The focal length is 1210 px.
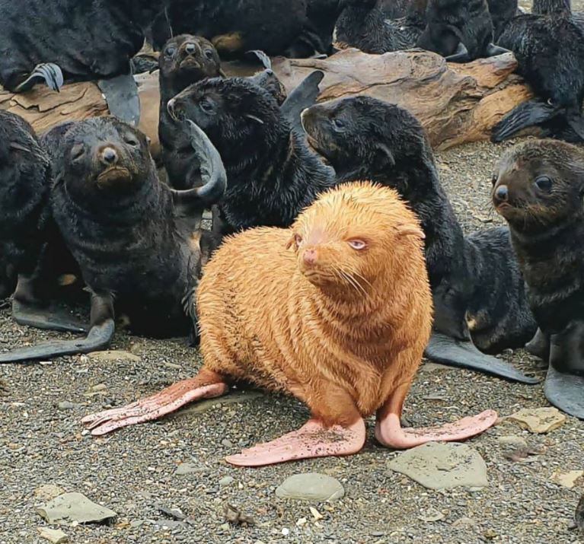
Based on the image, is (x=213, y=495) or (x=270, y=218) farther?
(x=270, y=218)

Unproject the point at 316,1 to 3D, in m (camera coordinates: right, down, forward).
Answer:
(0.19, -2.11, 9.42)

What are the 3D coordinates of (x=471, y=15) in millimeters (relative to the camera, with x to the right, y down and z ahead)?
(1598, -2281, 10750)

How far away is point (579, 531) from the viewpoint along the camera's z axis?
3.70m

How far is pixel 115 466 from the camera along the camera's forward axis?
4.32 meters

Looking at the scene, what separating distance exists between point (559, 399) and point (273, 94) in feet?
9.50

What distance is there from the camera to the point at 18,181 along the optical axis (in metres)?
6.19

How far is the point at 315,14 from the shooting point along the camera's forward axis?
943 centimetres

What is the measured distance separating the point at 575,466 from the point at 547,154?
159 cm

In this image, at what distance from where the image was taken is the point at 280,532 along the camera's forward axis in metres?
3.77

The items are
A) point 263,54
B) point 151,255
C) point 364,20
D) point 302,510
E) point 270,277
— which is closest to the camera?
point 302,510

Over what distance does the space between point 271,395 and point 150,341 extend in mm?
1302

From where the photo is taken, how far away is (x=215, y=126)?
6.65 metres

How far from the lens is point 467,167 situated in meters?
9.25

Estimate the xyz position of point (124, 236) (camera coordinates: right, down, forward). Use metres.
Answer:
(-0.83, -0.18, 5.99)

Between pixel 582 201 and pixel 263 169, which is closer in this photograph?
pixel 582 201

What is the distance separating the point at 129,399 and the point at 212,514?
4.02 feet

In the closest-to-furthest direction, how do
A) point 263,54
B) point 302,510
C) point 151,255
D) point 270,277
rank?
point 302,510 → point 270,277 → point 151,255 → point 263,54

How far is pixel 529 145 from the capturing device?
215 inches

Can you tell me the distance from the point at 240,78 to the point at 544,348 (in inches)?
90.8

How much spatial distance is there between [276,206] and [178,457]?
249 centimetres

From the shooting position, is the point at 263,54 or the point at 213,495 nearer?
the point at 213,495

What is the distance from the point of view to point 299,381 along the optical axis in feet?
14.7
